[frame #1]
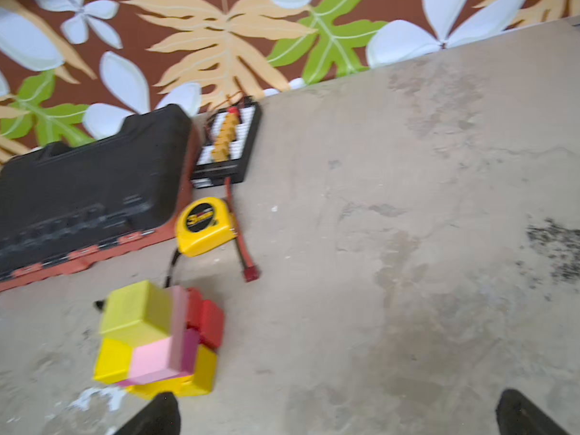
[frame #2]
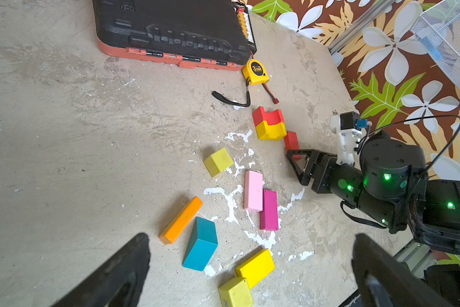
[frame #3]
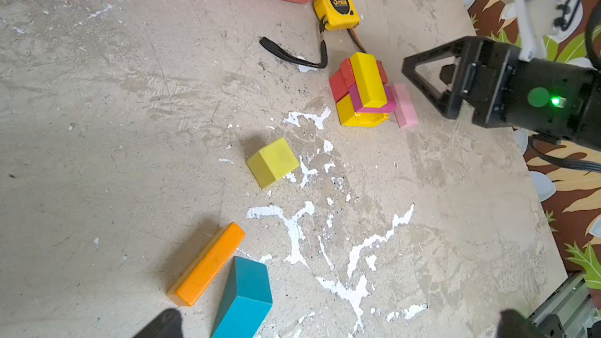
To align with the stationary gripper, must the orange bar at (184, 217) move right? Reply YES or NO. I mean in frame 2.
YES
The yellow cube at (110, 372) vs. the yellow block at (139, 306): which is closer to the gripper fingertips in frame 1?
the yellow block
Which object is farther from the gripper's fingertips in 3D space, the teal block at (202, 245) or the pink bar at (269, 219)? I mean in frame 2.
the pink bar
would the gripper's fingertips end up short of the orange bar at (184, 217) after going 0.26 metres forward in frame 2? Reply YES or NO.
NO
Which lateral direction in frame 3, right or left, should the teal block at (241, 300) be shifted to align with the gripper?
right
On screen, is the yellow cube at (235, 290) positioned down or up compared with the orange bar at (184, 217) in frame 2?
down
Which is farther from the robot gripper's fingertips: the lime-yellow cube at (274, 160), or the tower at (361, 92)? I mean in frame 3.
the tower
